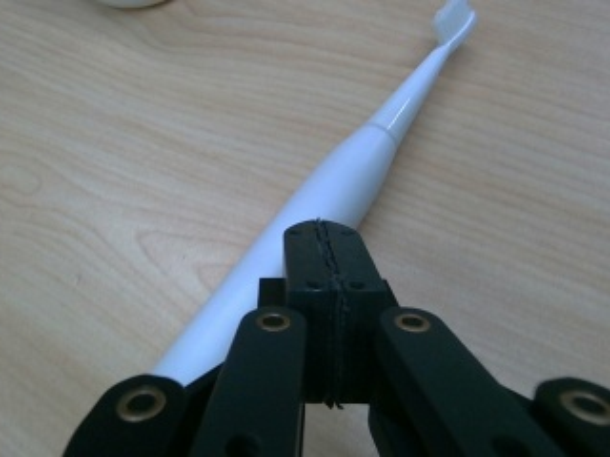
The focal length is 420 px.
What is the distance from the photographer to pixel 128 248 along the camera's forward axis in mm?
152

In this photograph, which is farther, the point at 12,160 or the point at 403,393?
the point at 12,160

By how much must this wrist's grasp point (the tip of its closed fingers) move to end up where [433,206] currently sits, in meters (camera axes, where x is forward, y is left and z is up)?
(0.042, -0.044, 0.014)

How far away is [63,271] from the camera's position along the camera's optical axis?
149mm

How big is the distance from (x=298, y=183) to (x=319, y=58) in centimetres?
7.0

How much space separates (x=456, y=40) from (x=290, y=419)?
0.605 feet

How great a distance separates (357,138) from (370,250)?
0.139 ft

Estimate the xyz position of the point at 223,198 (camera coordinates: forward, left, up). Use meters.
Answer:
(0.161, 0.032, 0.012)

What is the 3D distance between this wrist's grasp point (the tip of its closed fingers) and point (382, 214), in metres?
0.050

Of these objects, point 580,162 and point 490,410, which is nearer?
point 490,410

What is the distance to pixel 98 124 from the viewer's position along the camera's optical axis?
0.181 meters

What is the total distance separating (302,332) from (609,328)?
11.6 cm

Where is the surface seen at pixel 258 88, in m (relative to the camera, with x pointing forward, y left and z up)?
(0.186, 0.021, 0.063)

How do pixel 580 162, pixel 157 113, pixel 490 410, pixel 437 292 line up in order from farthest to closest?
pixel 157 113
pixel 580 162
pixel 437 292
pixel 490 410

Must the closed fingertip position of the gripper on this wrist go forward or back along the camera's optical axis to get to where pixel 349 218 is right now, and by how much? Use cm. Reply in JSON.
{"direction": "forward", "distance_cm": 1.8}

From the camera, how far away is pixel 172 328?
0.138 meters

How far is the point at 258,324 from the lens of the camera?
0.069 metres

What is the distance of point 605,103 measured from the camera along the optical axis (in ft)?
0.566

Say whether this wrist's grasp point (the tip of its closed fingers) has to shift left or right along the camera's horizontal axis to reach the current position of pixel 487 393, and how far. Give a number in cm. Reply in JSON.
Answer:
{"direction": "right", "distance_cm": 2.1}

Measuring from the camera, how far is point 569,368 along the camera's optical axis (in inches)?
5.05

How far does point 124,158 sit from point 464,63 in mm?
154

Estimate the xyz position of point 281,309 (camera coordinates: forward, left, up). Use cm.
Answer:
(7.4, 0.4, -1.4)

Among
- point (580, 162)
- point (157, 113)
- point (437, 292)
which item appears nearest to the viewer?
point (437, 292)

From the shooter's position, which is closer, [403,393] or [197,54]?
[403,393]

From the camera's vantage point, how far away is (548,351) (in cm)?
13.1

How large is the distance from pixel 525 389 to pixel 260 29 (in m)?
0.188

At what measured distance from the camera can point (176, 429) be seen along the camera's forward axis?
0.167ft
